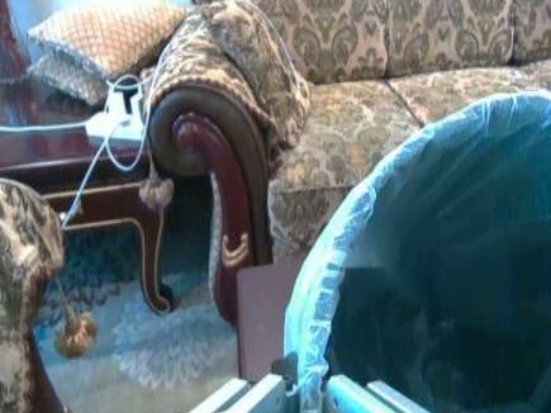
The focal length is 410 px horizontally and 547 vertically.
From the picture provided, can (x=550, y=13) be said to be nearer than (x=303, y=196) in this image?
No

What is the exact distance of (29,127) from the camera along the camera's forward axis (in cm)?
135.1

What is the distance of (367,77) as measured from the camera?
65.26 inches

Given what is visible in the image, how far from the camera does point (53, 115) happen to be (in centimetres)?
140.3

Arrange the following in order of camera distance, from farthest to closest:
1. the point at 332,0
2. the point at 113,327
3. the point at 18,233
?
the point at 332,0 → the point at 113,327 → the point at 18,233

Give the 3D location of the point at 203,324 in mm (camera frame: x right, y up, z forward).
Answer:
(-254, -310, 1422)

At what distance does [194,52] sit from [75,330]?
65.3 centimetres

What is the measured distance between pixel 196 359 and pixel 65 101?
2.716 ft

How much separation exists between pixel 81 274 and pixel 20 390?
3.464 ft

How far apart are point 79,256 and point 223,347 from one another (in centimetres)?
78.3

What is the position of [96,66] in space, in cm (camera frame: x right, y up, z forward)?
(-57.6, 33.7, 134.0)

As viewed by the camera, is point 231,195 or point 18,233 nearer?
point 18,233

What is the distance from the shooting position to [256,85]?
4.114ft

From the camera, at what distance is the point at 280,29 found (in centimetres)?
158.9

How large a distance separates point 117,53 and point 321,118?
690 millimetres

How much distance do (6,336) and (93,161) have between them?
596 millimetres

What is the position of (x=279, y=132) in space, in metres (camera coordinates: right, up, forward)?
(0.010, 0.167, 1.256)

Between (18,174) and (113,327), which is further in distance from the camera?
(113,327)

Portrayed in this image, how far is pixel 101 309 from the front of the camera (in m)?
1.50

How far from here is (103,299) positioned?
154.9cm

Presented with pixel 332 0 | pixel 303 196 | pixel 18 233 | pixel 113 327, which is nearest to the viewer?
pixel 18 233

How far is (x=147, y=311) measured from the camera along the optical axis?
148.8 cm

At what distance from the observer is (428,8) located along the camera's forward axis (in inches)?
64.36
